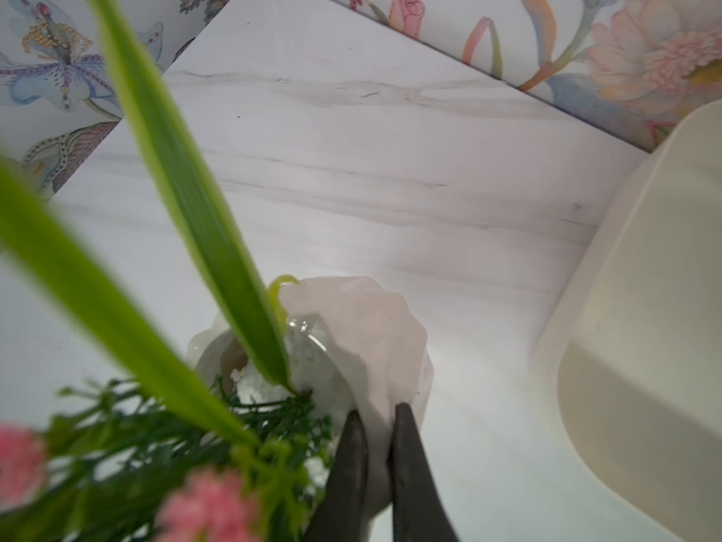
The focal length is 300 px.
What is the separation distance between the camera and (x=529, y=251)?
263 mm

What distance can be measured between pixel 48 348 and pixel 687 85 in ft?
2.090

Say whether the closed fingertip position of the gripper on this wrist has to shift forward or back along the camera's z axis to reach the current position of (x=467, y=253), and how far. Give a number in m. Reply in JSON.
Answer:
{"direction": "forward", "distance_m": 0.176}

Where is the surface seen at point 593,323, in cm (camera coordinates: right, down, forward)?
(18.4, 3.8, 23.6)

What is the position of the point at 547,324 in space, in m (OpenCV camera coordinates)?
(0.155, 0.041, 0.248)

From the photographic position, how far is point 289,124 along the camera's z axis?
0.341m

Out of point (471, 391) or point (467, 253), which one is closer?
point (471, 391)

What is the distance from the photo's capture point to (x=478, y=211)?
28.0 cm

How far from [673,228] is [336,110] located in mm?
327

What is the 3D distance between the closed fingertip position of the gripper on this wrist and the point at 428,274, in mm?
193

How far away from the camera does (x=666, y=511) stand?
0.205 meters

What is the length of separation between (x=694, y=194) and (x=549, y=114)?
0.132m

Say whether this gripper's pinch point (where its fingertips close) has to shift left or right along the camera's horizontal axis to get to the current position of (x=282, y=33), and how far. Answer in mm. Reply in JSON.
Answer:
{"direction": "left", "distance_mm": 102}

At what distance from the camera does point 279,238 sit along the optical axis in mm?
311

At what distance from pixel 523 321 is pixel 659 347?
9.4cm

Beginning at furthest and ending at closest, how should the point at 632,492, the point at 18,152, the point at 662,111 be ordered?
1. the point at 18,152
2. the point at 662,111
3. the point at 632,492

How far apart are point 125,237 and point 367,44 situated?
1.131ft

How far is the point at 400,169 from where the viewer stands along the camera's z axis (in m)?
0.304

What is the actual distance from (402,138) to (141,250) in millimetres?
305

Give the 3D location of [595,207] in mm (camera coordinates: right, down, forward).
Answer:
(208, -52, 261)

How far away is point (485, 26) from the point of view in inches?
11.77

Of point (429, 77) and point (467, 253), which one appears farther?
point (429, 77)

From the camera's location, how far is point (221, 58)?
38.3cm

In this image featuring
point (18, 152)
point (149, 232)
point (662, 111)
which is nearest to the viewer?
point (662, 111)

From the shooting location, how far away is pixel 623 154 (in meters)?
0.267

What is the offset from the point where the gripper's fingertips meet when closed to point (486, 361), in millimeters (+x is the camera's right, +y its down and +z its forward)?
(101, 22, 153)

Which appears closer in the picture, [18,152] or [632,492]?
[632,492]
